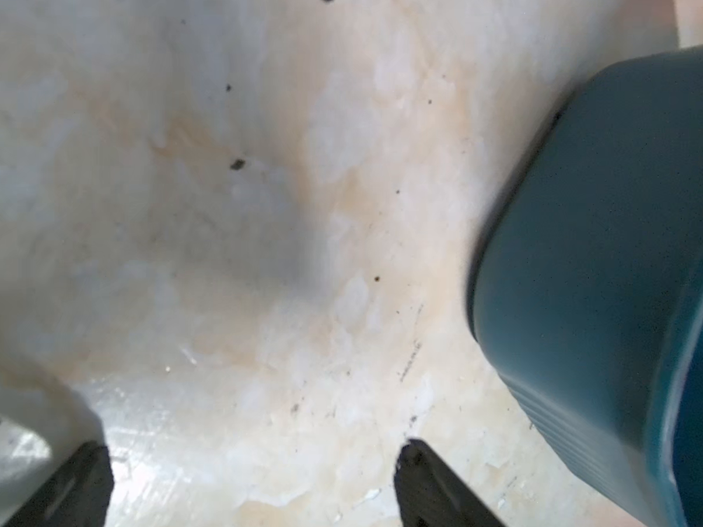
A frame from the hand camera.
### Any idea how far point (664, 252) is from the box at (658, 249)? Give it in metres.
0.002 m.

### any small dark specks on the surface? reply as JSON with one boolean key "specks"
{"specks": true}

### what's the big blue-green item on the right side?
a plastic container

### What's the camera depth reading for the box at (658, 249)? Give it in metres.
0.138 m.

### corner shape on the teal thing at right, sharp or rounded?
rounded

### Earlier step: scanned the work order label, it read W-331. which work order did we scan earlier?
W-331

